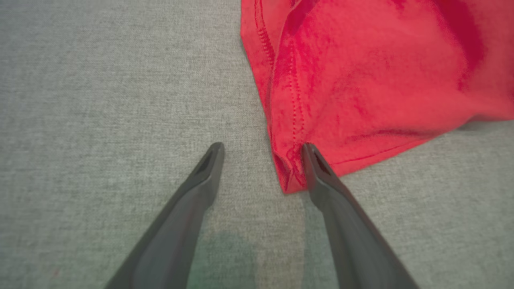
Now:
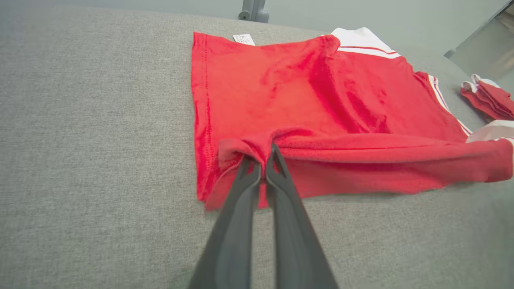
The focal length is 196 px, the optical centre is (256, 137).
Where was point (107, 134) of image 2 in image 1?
[128, 52]
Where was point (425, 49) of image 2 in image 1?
out of view
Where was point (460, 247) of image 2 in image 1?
out of view
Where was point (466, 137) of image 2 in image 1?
out of view
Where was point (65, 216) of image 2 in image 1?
[57, 157]
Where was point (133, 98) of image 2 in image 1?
[164, 12]
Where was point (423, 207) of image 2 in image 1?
out of view
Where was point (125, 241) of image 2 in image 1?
[145, 202]
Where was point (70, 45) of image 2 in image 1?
out of view
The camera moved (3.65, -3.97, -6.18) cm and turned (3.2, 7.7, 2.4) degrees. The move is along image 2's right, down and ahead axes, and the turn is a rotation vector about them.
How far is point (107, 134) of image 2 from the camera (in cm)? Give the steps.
In image 1: (128, 52)
Lens distortion: small
With the camera's turn undone = (128, 52) rotated by (-3.2, -7.7, -2.4) degrees = (87, 63)
Disparity in y = 63 - 134 = -71 px
Pixels from centre = 63 - 137 = -74 px
Depth = (focal length * move down - pixels from centre * move ahead) / disparity = (196 * (-3.97) - (-74) * (-6.18)) / (-71) = (-778.12 - 457.32) / (-71) = -1235.44 / (-71) = 17.4 cm
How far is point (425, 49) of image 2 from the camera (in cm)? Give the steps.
In image 1: out of view, so can't triangulate
Depth ~ 47.3 cm
